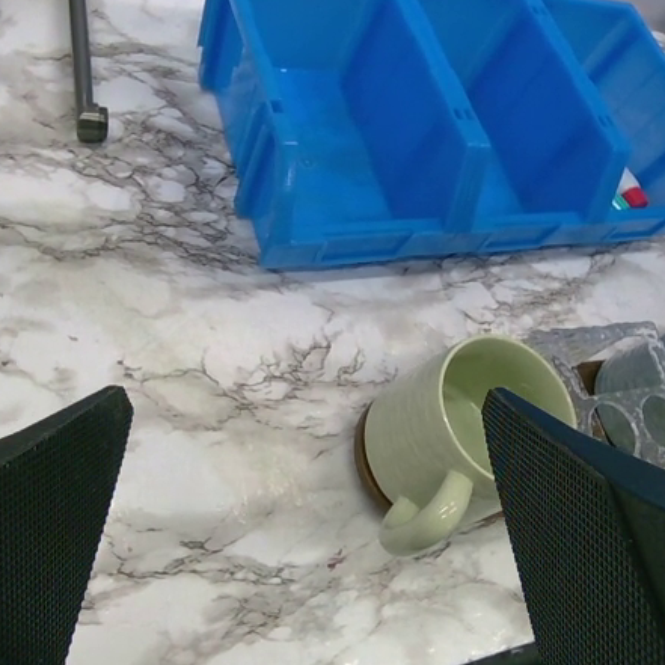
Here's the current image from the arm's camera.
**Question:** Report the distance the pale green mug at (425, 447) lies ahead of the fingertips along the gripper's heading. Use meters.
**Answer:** It's 0.07 m.

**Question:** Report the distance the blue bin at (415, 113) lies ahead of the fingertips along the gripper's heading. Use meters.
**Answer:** It's 0.35 m.

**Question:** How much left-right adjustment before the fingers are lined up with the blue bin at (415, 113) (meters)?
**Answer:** Probably 0.07 m to the right.

